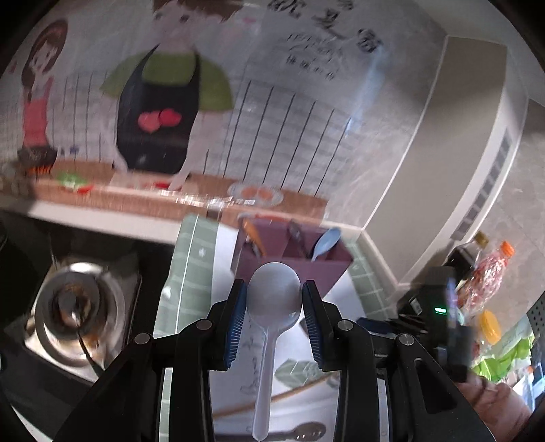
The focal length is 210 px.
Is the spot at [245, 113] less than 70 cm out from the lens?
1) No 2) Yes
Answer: 2) Yes
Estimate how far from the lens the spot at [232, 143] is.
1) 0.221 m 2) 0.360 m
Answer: 2) 0.360 m
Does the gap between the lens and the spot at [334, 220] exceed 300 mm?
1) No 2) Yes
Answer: 2) Yes
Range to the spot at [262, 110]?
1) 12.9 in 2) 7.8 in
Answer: 1) 12.9 in
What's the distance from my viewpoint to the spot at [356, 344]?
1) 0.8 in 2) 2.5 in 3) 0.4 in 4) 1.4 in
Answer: 2) 2.5 in
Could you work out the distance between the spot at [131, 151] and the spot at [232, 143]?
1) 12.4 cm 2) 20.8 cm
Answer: 2) 20.8 cm
